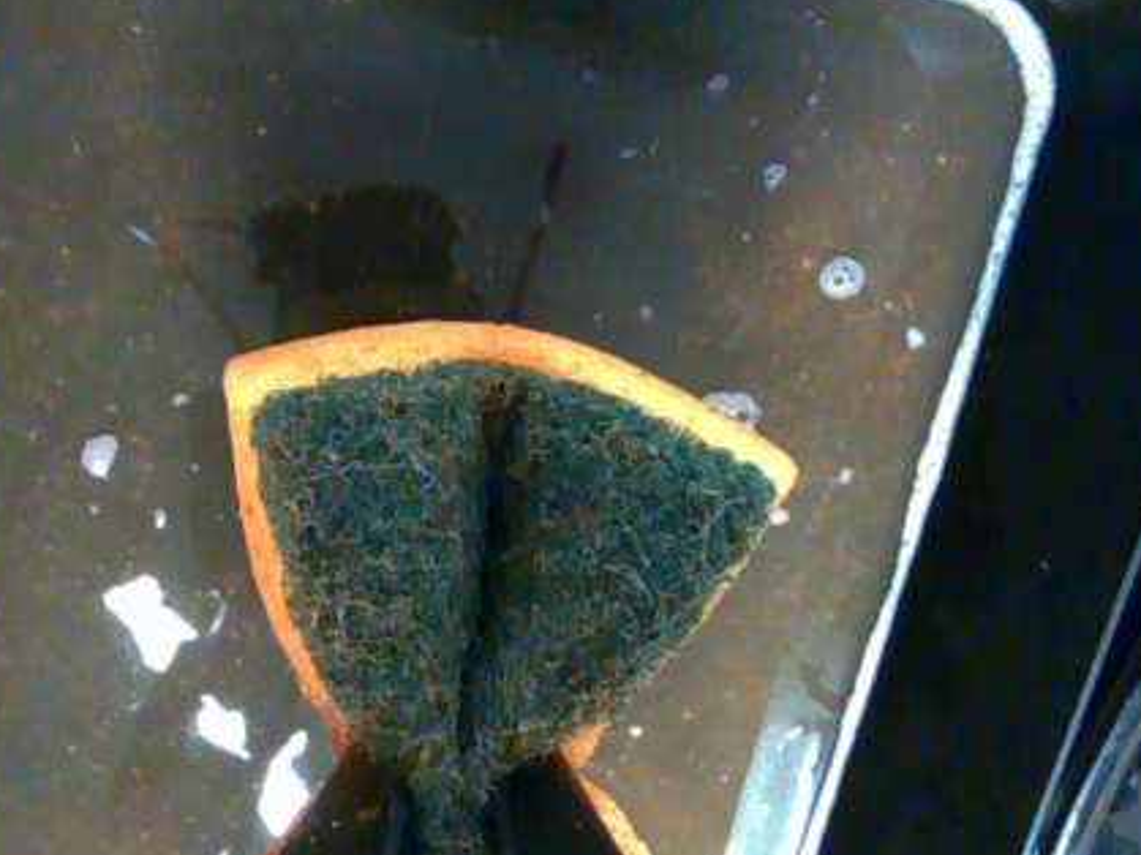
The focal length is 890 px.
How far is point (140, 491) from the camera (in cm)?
14.3
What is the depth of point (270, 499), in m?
0.08
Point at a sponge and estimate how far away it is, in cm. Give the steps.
Location: (510, 499)
Opposite edges: (232, 424), (626, 702)
Apparent span = √((626 − 232)² + (702 − 424)²) = 482 px
True span ≈ 4.6 cm
Depth = focal length × true span ÷ apparent span = 890 × 4.6 ÷ 482 = 8.5 cm
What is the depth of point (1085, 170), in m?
0.14
